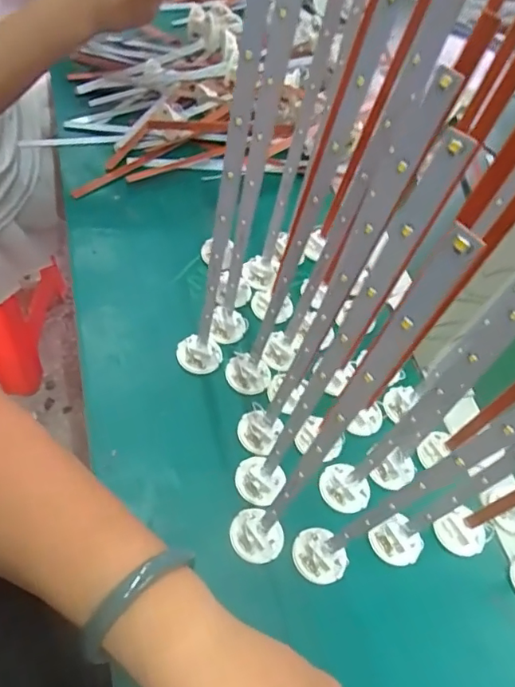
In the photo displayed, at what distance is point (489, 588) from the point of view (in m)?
0.39

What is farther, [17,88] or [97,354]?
[17,88]

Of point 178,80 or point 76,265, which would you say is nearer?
point 76,265

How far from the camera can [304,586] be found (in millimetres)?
369

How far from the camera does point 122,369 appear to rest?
43.6 centimetres

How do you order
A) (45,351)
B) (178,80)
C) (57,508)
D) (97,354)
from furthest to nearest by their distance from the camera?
(45,351) → (178,80) → (97,354) → (57,508)

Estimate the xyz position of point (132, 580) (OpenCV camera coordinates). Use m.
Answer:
(-0.060, 0.113, 0.235)

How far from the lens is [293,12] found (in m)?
0.29

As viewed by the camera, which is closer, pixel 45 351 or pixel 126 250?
pixel 126 250

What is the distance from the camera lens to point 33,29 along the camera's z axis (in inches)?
18.72

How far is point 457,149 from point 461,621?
337 mm

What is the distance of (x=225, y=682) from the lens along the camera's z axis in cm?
21.5

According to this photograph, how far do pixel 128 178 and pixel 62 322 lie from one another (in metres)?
0.84

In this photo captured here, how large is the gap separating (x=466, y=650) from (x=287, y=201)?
0.36 metres

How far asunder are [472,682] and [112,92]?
670 mm

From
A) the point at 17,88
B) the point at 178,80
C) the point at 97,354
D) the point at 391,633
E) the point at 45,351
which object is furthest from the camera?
the point at 45,351

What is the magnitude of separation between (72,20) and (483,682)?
637mm

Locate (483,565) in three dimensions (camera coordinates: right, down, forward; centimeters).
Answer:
(16.7, 16.7, 39.5)

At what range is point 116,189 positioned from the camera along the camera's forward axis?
0.56 metres

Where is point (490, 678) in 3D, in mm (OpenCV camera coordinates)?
(157, 228, 352)

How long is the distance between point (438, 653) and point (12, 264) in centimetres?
80.5

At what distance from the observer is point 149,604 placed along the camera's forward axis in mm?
231

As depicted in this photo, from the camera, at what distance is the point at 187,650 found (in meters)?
0.22
